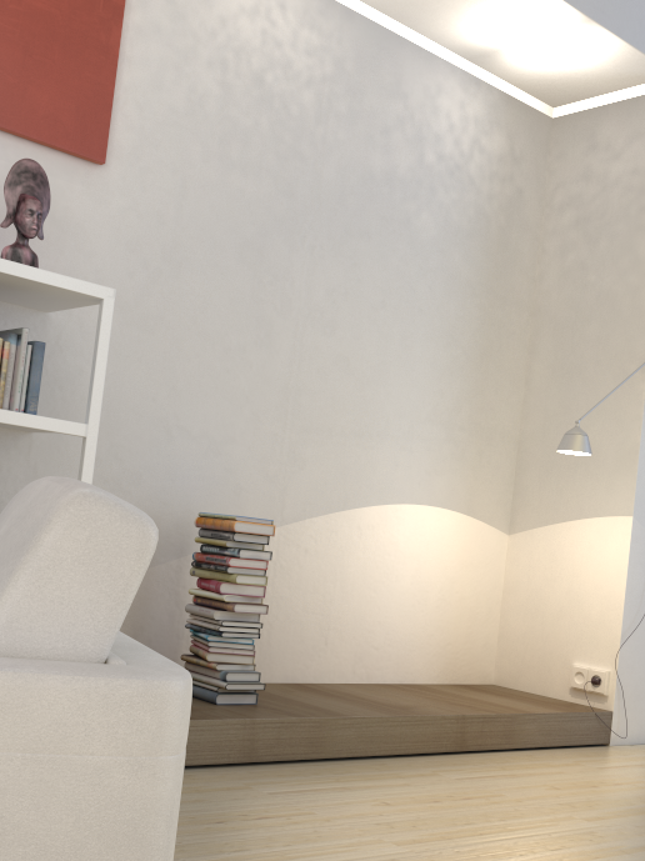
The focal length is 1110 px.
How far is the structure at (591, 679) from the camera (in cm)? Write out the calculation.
Edges: (572, 675), (611, 683)
Real size ≈ 19.2 cm
Size in pixels = √((611 − 572)² + (683 − 675)²) = 40 px
Depth = focal length × real size / size in pixels = 1110 × 19.2 / 40 = 532.8 cm
